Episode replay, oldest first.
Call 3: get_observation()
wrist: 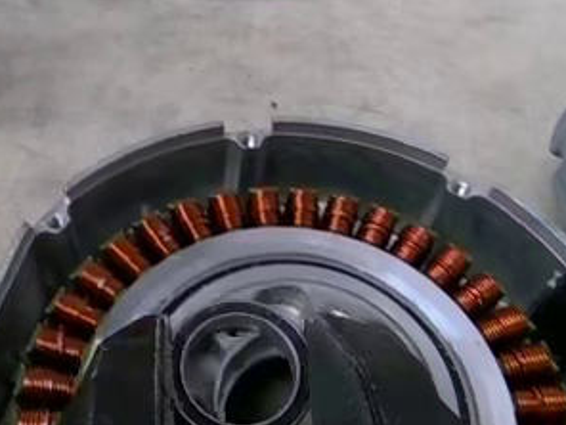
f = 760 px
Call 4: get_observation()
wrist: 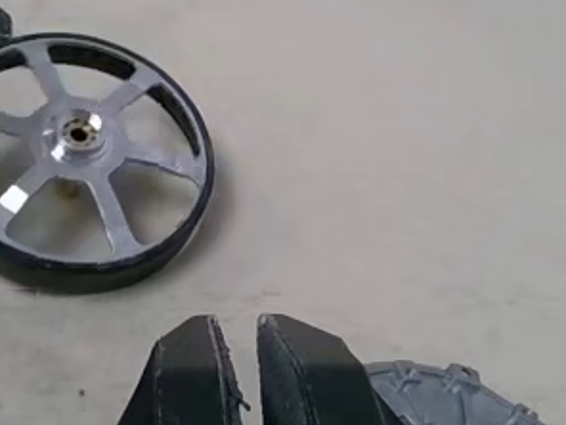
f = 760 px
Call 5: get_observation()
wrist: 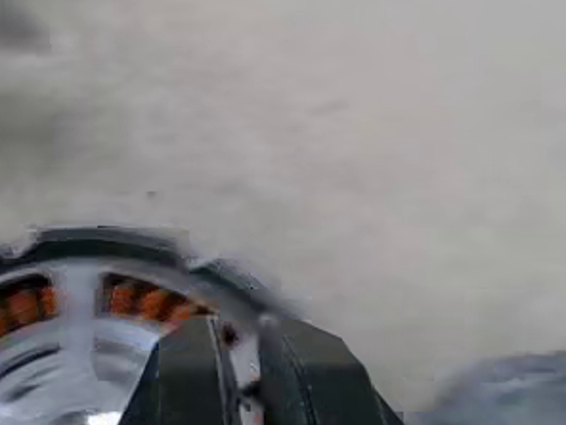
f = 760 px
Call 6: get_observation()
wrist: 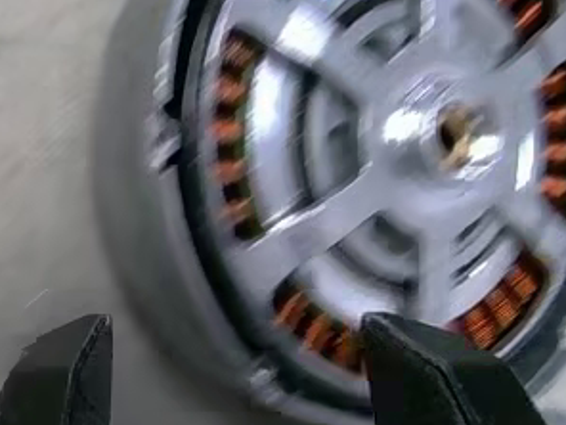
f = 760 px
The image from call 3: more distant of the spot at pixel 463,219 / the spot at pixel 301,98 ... The spot at pixel 301,98.
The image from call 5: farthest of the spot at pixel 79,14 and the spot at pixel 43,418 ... The spot at pixel 79,14.
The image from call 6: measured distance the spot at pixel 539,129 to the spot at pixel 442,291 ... 0.04 meters.
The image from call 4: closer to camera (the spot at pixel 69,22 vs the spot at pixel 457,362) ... The spot at pixel 457,362.
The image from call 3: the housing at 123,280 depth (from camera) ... 0.11 meters.
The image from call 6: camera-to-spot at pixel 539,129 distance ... 0.14 meters.
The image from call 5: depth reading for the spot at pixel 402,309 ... 0.16 meters.
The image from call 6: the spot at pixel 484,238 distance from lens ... 0.13 meters.
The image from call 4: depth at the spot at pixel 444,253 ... 0.22 meters.
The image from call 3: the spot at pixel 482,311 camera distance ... 0.11 meters.
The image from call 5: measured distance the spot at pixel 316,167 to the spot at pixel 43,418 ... 0.09 meters.
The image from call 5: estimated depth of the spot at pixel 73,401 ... 0.12 meters.
